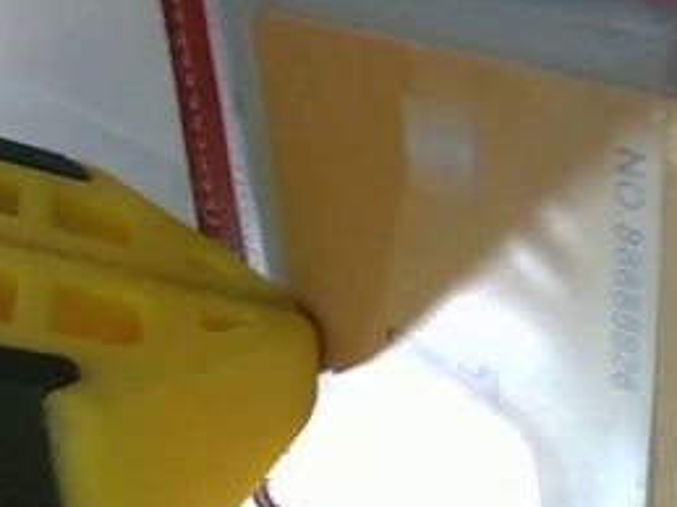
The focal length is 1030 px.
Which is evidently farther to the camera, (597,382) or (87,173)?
(87,173)

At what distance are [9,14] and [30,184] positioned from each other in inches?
2.35

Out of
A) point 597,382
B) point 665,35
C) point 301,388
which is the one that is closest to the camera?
point 665,35

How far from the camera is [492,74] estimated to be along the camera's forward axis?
0.09 meters

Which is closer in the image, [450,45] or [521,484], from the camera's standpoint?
[450,45]

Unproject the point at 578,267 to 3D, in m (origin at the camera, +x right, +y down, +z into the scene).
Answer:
(0.022, 0.001, 0.094)

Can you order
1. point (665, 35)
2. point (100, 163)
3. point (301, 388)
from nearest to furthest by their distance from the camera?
1. point (665, 35)
2. point (301, 388)
3. point (100, 163)

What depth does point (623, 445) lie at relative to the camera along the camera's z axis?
0.10 m

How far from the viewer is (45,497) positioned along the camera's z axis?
0.10 meters

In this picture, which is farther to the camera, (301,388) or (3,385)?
(301,388)

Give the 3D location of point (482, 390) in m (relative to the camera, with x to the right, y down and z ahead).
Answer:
(0.016, 0.015, 0.112)

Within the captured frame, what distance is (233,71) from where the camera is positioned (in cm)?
12.1

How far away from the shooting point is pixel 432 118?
99mm

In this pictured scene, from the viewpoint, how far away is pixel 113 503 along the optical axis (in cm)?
10.3

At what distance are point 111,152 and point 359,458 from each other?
70mm

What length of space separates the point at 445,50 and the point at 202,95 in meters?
0.05

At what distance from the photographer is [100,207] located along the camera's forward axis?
13.2 centimetres

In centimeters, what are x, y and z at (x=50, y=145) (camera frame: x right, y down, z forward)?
(-5.1, -1.9, 18.9)

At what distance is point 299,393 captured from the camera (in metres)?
0.13

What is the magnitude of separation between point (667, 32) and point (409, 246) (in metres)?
0.04

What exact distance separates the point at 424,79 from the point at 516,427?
39 millimetres

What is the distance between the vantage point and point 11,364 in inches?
3.85
